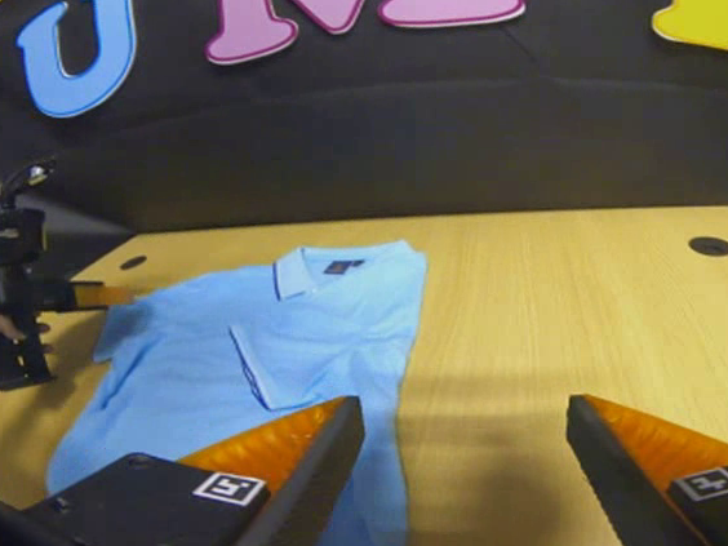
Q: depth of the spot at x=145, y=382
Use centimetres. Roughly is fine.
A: 33 cm.
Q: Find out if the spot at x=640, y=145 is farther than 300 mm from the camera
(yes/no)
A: Yes.
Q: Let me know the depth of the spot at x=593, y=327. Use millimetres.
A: 287 mm.
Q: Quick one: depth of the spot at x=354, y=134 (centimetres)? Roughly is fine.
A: 49 cm.
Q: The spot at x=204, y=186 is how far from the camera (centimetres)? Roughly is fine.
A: 62 cm.
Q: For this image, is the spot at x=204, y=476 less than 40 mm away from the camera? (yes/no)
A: No.
